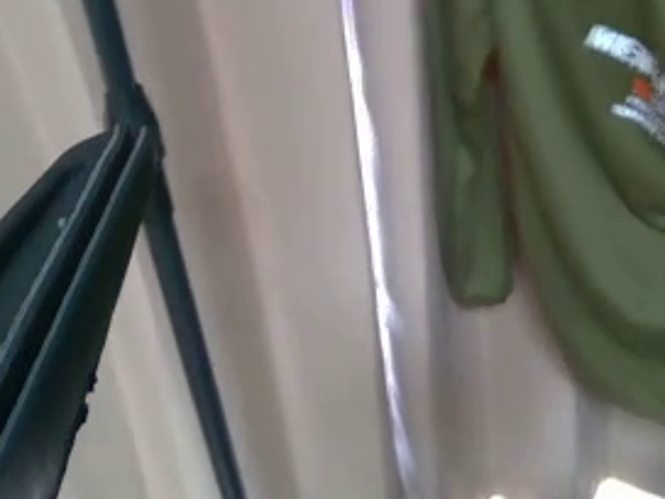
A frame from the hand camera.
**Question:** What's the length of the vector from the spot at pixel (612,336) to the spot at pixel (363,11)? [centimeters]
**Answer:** 38.2

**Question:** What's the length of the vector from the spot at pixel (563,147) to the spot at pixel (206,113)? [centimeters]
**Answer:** 33.6

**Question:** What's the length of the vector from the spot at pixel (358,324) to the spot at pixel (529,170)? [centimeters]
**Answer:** 26.9

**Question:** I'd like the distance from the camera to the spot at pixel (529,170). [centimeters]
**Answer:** 73.4

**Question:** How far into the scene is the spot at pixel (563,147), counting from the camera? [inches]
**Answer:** 26.6

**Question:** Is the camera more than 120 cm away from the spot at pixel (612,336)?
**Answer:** no

